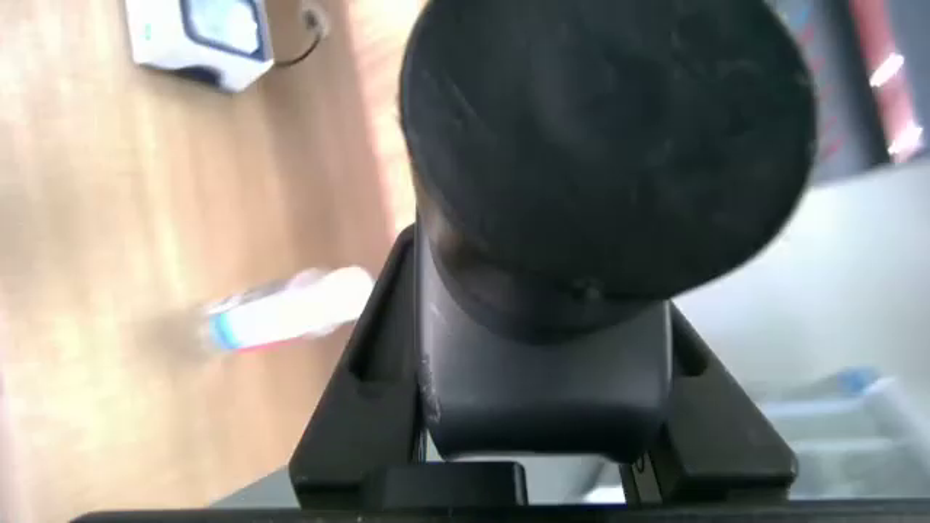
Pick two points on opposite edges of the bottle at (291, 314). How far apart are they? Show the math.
Real size ≈ 4.7 cm
Endpoints: (286, 280), (296, 338)
Size in the image = √((296 − 286)² + (338 − 280)²) = 59 px
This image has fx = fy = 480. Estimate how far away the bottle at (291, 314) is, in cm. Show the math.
Depth = focal length × real size / size in the image = 480 × 4.7 / 59 = 38.2 cm
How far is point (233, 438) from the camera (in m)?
0.475
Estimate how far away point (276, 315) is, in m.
0.366
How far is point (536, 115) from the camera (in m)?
0.046
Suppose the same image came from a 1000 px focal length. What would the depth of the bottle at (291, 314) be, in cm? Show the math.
Depth = focal length × real size / size in the image = 1000 × 4.7 / 59 = 79.7 cm
